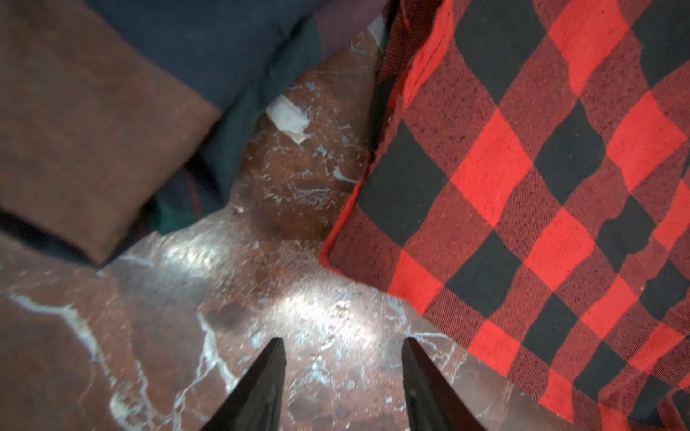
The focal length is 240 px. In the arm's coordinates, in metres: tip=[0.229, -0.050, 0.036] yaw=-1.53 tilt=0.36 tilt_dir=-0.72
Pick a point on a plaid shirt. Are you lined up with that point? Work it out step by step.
Plaid shirt: at (516, 216)
Spot straight below the gripper: (326, 308)
Offset right in the picture ~ 0.108 m
Offset up in the picture ~ 0.041 m
Picture right, in the arm's axes = (cos(yaw), sin(yaw)) = (cos(-1.53), sin(-1.53)) = (0.041, -0.999)
Picture up, in the arm's axes = (-sin(yaw), cos(yaw)) = (0.999, 0.041)
Move = offset right * picture right + offset up * picture up = 0.108 * (0.041, -0.999) + 0.041 * (0.999, 0.041) = (0.045, -0.106) m
Goal = tip + move = (0.229, -0.050) + (0.045, -0.106) = (0.274, -0.156) m
Length of the move = sqrt(0.045**2 + (-0.106)**2) = 0.115 m
Lined up (within 0.02 m)? 0.115 >= 0.02, so no
